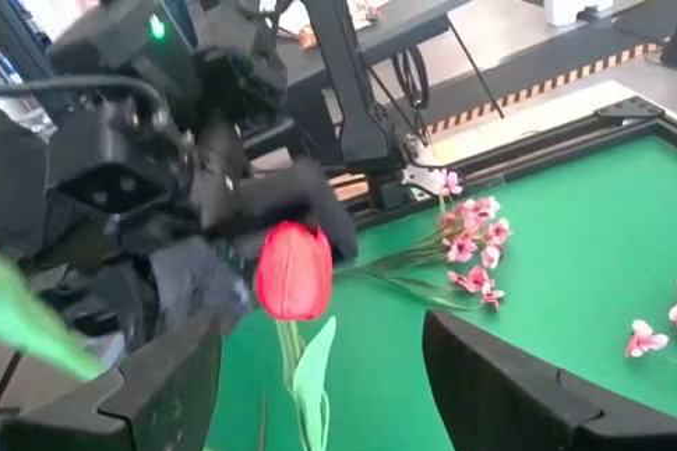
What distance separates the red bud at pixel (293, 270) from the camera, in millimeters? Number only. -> 197
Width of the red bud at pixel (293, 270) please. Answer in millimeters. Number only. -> 34
